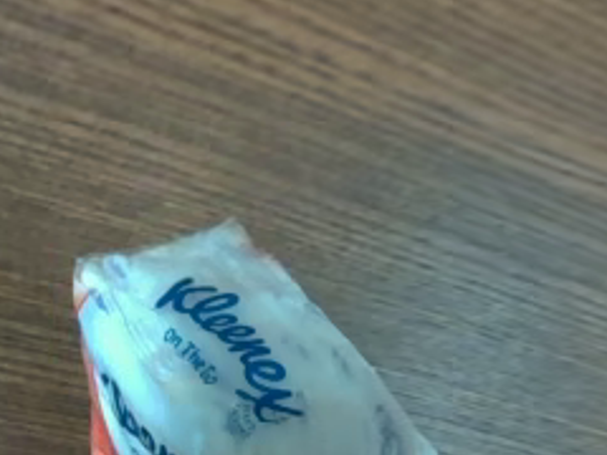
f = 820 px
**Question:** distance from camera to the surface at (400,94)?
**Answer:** 0.169 meters

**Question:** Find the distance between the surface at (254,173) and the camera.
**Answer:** 0.159 meters

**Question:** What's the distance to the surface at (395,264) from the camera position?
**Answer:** 0.173 meters

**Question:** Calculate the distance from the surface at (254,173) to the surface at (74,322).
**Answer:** 0.044 meters

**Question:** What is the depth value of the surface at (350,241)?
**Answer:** 0.168 meters

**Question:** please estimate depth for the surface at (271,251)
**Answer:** 0.162 meters

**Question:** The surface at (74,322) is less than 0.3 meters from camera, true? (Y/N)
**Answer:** Y

